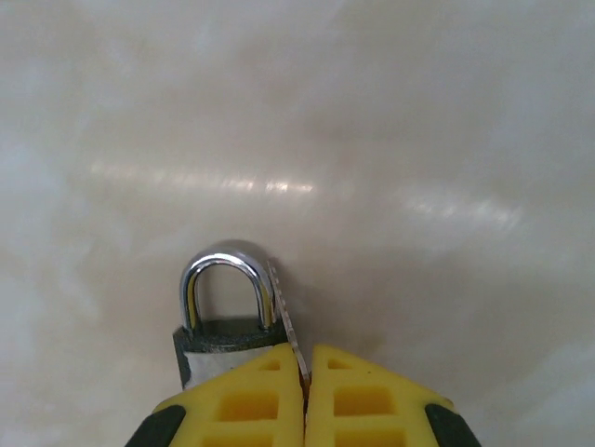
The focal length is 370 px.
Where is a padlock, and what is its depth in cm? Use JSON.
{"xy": [211, 346], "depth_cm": 9.6}
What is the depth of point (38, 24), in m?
0.097
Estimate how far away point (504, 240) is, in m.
0.092
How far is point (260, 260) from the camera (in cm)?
10.2
